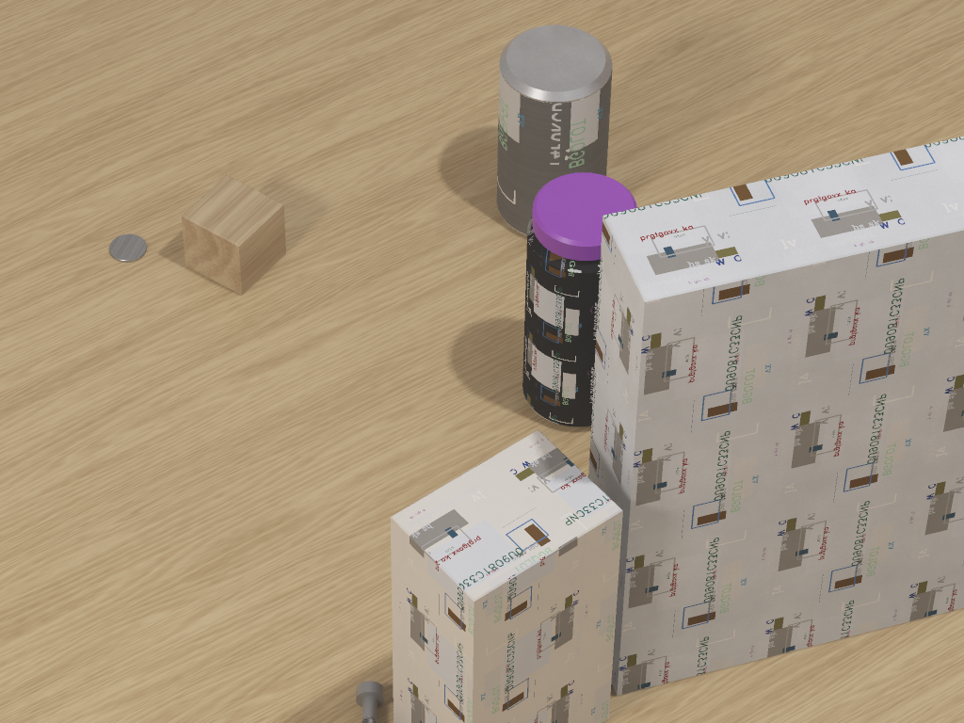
Question: What's the distance from my viewpoint to the can located at (550,114)?
Answer: 187 cm

Question: What is the true 3D distance from the cube located at (233,234) to the point at (591,121)?
Answer: 22 cm

Question: Which of these two is further from the camera: the coin located at (128,248), the box located at (506,594)?
Answer: the coin

Question: Is the cube located at (233,234) out past 380 cm from the camera? (Y/N)
Answer: N

Question: Please tell me whether the point at (109,349) or the point at (469,472) is farther from the camera.
Answer: the point at (109,349)

Question: does the camera sit more than 300 cm from the point at (741,607)
(Y/N)
Answer: N

Question: Compute the depth of the point at (556,210) in camera coordinates.
Answer: 175 cm

Question: depth of the point at (187,263)
Answer: 193 cm

